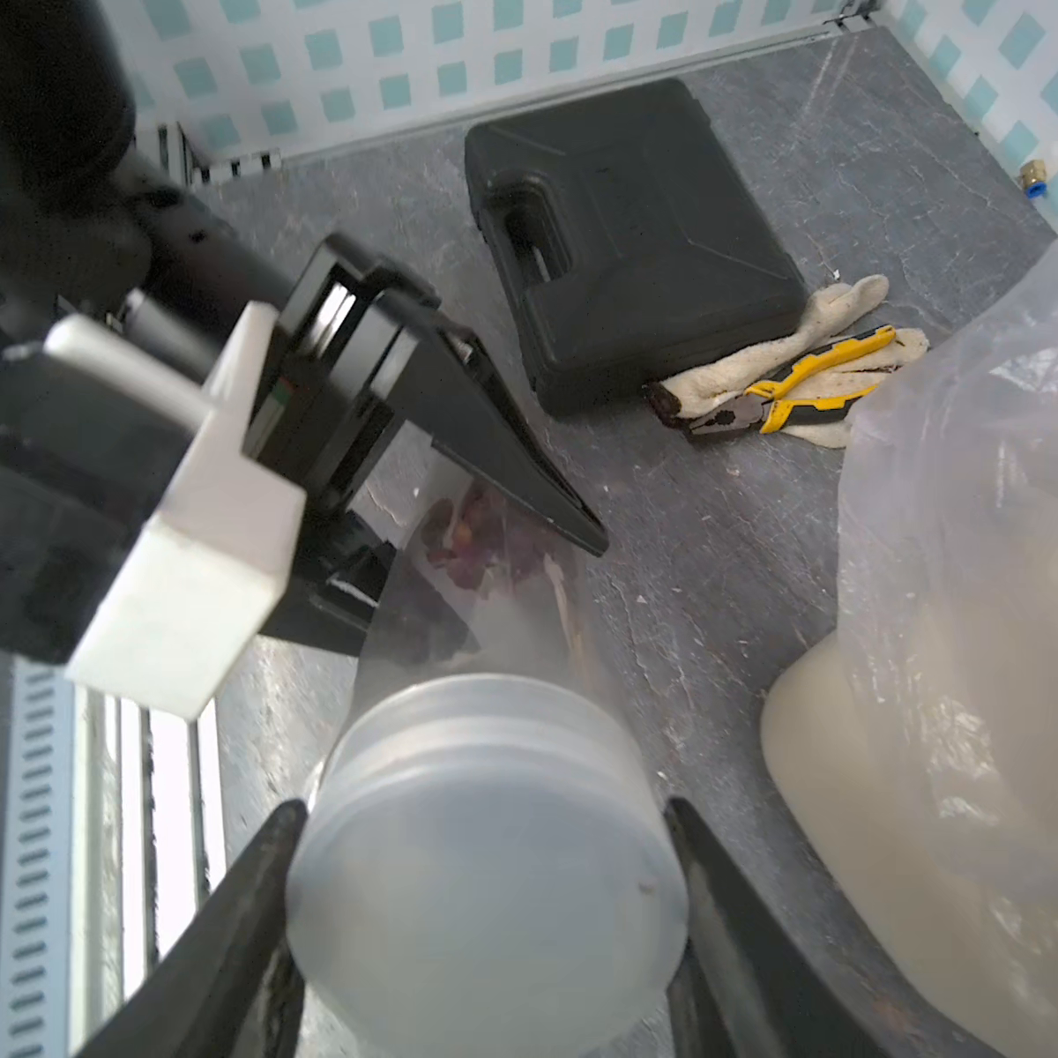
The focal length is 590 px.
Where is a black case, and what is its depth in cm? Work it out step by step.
Location: (651, 277)
Endpoints: (502, 279), (750, 195)
Size in pixels = sqrt((750 - 502)^2 + (279 - 195)^2) = 262 px
Actual size: about 18.8 cm
Distance = focal length * actual size / size in pixels = 590 * 18.8 / 262 = 42.3 cm
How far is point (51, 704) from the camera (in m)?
0.377
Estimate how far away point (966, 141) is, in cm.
53.1
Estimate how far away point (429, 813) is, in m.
0.074
